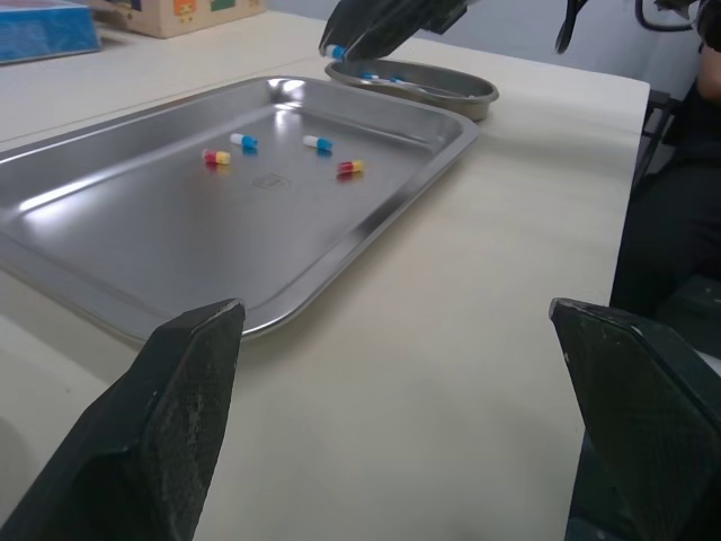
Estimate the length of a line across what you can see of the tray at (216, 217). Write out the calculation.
Physical size ≈ 25.6 cm
Edge pixels: (15, 274), (465, 147)
Size in the image = √((465 − 15)² + (274 − 147)²) = 468 px
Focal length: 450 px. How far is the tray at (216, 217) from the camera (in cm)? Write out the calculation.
Depth = focal length × physical size / size in the image = 450 × 25.6 / 468 = 24.6 cm
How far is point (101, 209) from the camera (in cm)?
24.0
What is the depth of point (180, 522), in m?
0.065
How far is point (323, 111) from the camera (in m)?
0.398
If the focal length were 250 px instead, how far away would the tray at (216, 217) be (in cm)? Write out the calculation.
Depth = focal length × physical size / size in the image = 250 × 25.6 / 468 = 13.7 cm
